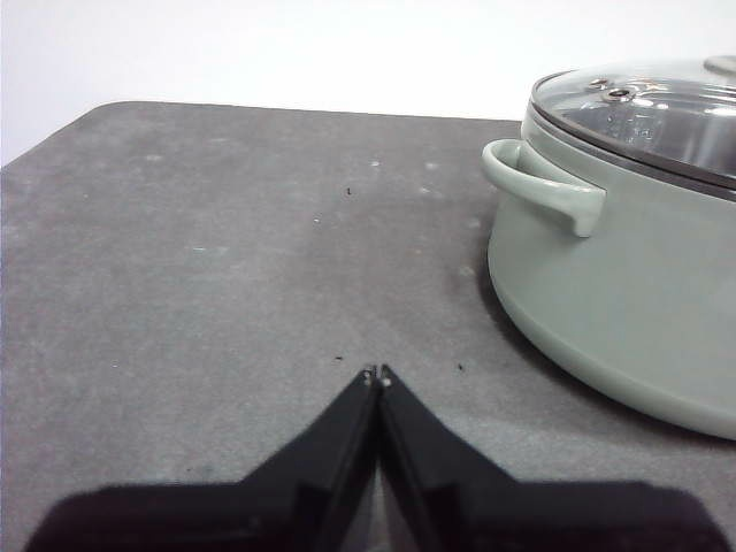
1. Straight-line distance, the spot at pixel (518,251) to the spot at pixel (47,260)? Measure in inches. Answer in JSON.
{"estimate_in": 13.2}
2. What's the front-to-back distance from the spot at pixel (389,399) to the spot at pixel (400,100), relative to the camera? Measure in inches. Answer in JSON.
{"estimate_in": 25.9}
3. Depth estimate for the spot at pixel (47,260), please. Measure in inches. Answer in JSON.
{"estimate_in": 15.2}
